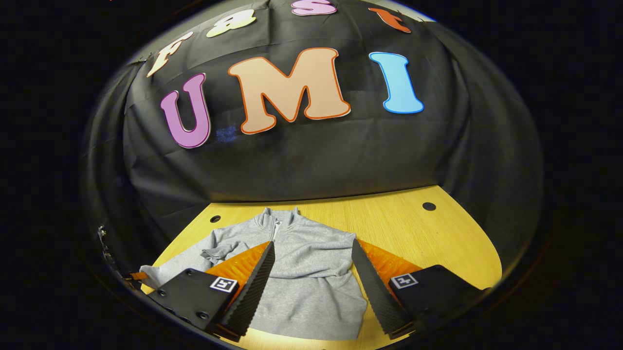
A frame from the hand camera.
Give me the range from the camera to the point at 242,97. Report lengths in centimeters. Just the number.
41.5

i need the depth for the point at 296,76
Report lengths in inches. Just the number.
15.5

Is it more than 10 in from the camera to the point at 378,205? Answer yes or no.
yes

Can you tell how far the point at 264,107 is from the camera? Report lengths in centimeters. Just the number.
43.8

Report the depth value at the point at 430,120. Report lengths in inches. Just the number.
16.9

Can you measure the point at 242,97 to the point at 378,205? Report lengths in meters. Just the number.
0.644

